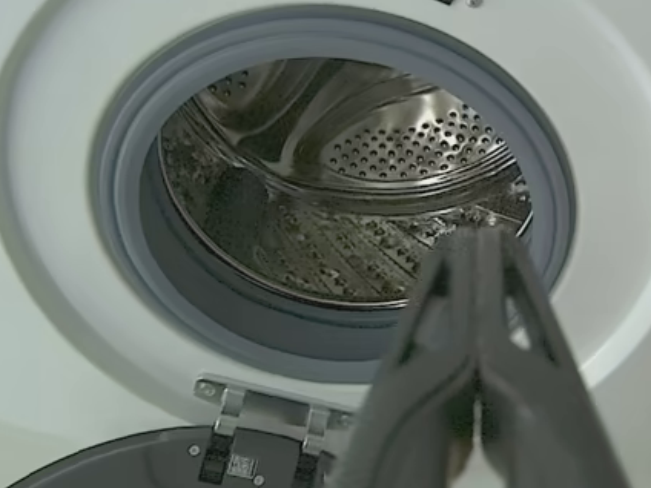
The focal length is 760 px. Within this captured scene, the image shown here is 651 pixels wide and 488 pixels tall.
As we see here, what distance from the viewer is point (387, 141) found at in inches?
37.55

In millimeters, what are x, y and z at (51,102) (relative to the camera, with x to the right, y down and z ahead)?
(-171, -91, 512)

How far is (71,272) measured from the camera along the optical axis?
0.622 metres

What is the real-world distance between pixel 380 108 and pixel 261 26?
475 mm

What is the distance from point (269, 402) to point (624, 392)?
0.309m

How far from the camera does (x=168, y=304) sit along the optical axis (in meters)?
0.636

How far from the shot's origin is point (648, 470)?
2.248ft

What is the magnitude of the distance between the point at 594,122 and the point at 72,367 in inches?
18.17

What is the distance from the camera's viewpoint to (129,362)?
0.684 m

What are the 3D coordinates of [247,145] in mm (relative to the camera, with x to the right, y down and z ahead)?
(-97, -127, 995)

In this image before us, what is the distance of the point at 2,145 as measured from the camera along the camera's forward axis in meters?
0.539

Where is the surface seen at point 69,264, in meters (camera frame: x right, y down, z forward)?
(-0.190, 0.015, 0.617)

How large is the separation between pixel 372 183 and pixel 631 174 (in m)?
0.524

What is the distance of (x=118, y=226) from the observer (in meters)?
0.585

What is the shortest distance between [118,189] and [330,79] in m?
0.395

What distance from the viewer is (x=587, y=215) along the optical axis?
0.523 metres

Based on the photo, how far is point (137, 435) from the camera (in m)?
0.668
